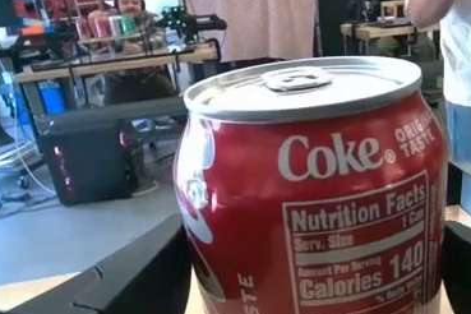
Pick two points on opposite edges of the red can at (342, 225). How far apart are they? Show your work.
Real size: about 5.6 cm
Edge pixels: (184, 225), (442, 225)
Size in the image = 442 - 184 = 258 px
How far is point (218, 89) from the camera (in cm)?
9.2
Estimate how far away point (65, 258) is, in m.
2.09
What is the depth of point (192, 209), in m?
0.09
